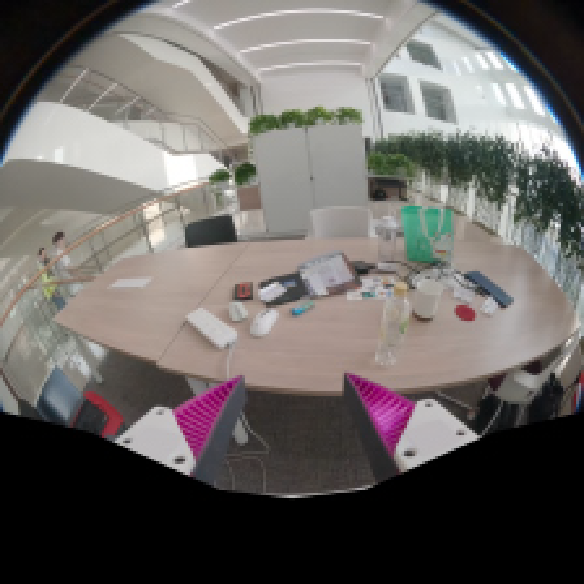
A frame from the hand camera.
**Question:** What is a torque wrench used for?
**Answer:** It tightens a bolt or nut to a specific torque.

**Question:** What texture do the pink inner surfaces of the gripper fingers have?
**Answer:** Ridged, with parallel ribs.

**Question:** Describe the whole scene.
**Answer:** A wooden table in a bright, modern building holds a clear bottle, a cup, a green bag, a white power strip and various small items. Behind it are chairs, a pale cabinet topped with plants, and a row of tall greenery. Two gripper fingers with pink inner surfaces reach in from the bottom, and people can be seen beyond a railing on the left.

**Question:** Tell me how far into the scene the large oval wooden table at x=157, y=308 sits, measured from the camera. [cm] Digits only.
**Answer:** 89.0

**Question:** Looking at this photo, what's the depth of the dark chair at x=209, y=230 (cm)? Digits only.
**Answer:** 182.9

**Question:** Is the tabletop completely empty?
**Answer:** No, it has many items on it.

